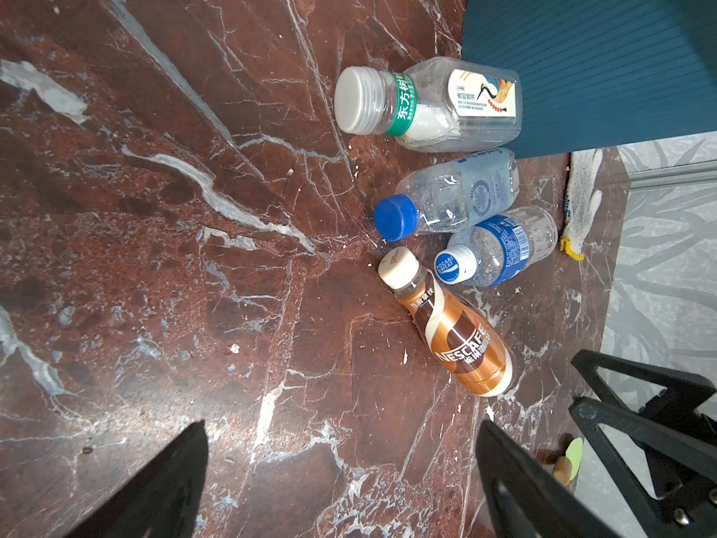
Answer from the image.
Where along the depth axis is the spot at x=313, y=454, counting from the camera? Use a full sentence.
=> Relative to the camera, the spot at x=313, y=454 sits at a depth of 23.7 centimeters.
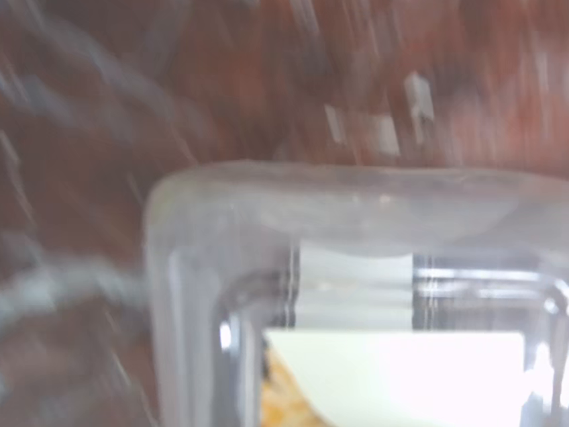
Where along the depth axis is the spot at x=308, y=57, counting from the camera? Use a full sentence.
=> Relative to the camera, the spot at x=308, y=57 sits at a depth of 10.6 centimeters.
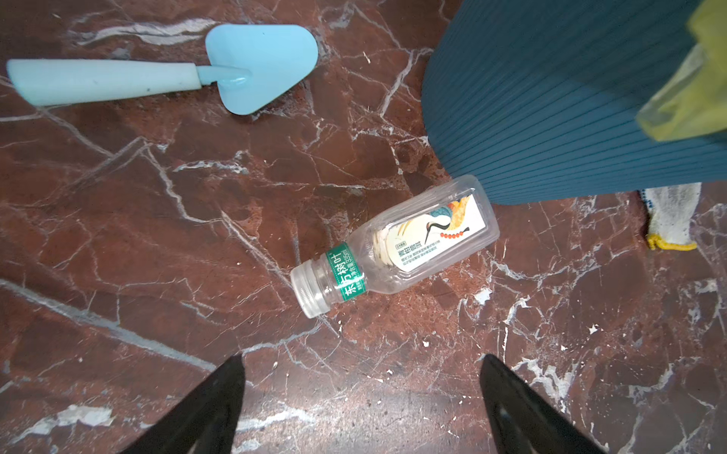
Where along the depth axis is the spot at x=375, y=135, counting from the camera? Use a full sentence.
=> Relative to the camera, the spot at x=375, y=135 sits at a depth of 25.2 centimeters.
